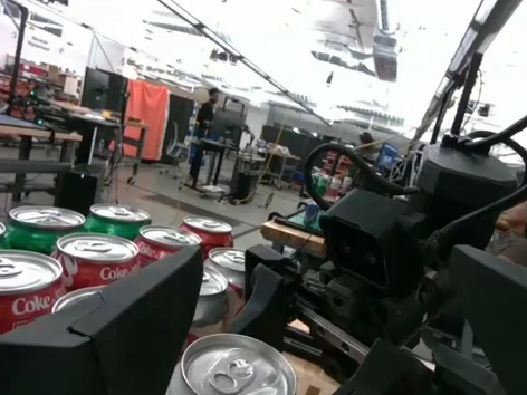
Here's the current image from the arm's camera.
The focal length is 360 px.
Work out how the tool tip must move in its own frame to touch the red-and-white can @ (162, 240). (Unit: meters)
left: 0.13 meters, then down: 0.08 meters, then forward: 0.18 meters

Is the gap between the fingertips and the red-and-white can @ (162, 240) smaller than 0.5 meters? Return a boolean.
true

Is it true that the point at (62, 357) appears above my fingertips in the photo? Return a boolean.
false

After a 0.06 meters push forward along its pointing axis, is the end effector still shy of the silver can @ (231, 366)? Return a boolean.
false

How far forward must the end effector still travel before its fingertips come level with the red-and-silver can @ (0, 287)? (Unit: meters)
0.06 meters

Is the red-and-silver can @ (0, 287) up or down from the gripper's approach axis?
down

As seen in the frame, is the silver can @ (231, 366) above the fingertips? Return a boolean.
false

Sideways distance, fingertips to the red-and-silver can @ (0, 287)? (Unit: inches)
left: 6 inches

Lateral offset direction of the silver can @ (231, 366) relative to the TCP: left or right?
left

